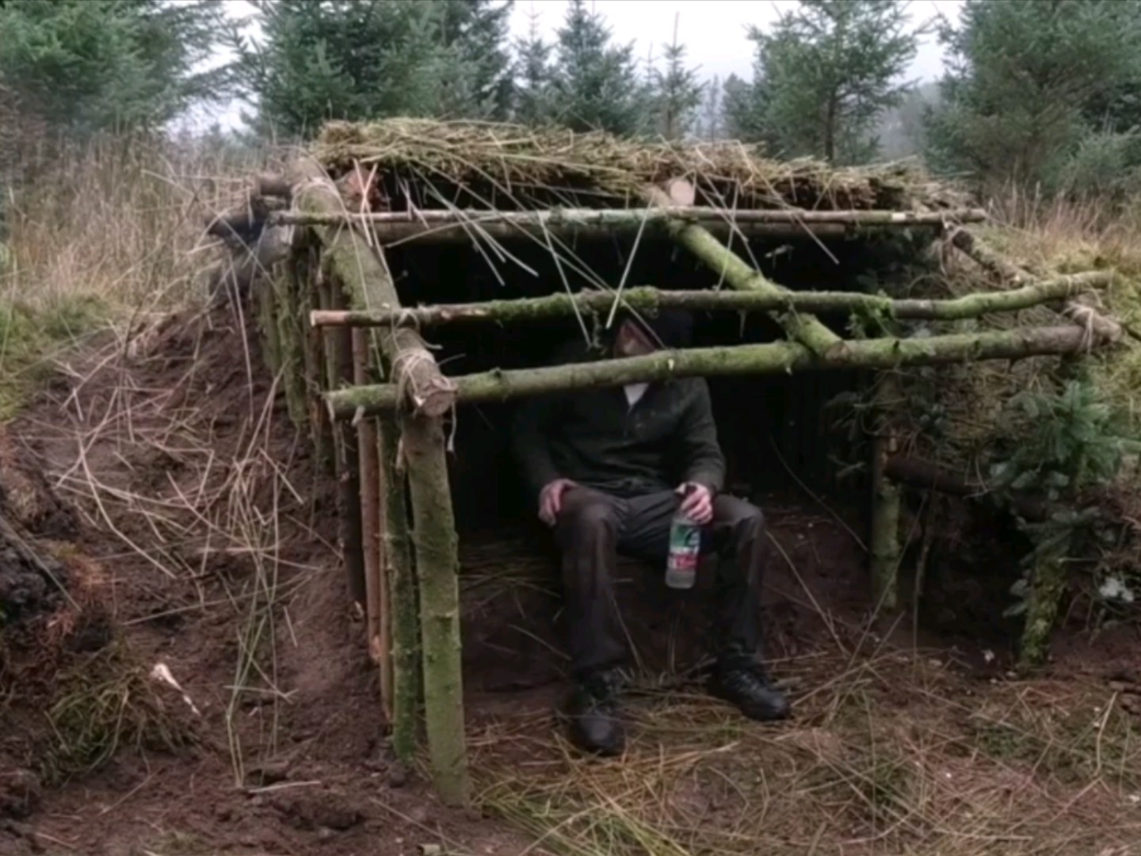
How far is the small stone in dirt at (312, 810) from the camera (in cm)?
382.0
